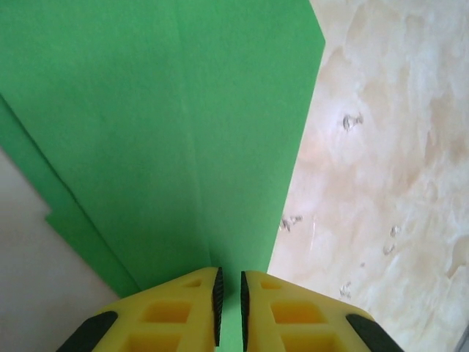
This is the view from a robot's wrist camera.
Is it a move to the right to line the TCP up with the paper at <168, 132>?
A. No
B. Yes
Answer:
A
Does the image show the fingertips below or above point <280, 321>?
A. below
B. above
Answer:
B
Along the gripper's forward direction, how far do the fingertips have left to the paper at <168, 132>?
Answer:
0.3in
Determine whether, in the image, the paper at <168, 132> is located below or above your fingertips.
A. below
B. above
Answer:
B
